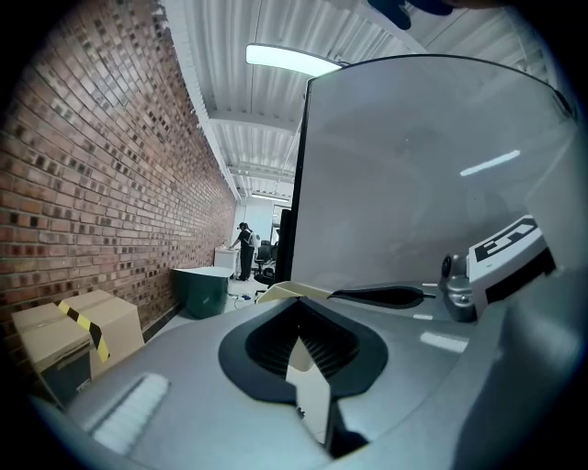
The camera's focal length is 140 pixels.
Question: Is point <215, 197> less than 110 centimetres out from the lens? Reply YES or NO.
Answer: NO

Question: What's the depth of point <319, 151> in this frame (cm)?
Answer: 31.6 centimetres

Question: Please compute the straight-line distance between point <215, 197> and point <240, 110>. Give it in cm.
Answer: 164.3 centimetres

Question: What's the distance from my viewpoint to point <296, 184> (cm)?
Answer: 33.7 centimetres

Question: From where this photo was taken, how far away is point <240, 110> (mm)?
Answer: 1605 millimetres

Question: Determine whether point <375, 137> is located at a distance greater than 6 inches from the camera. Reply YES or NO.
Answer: YES

